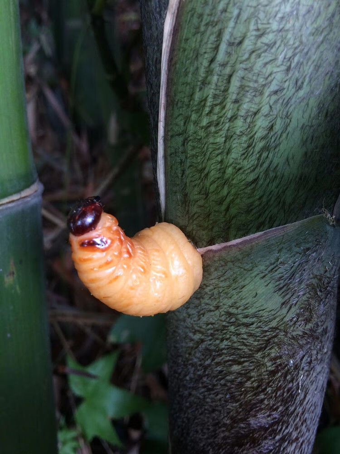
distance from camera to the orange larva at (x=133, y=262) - 155 millimeters
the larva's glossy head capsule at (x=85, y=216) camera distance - 148 millimeters
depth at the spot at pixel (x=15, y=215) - 178 millimeters
